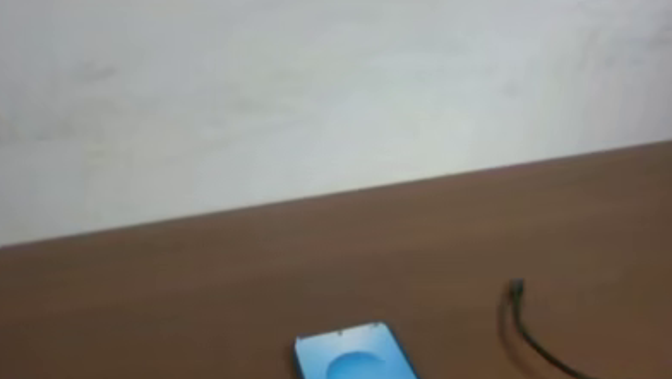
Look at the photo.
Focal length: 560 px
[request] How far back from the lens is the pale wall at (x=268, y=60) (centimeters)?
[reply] 58.8
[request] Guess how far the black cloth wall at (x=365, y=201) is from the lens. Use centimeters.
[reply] not in view
